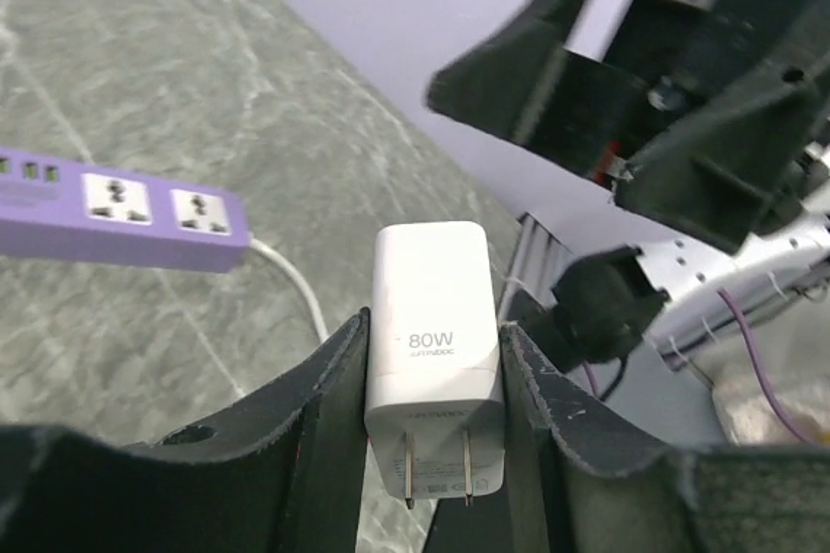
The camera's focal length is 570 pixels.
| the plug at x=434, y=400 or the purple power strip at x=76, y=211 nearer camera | The plug |
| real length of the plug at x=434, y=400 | 0.07m |
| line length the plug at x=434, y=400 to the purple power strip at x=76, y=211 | 0.29m |
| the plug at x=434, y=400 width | 0.03m |
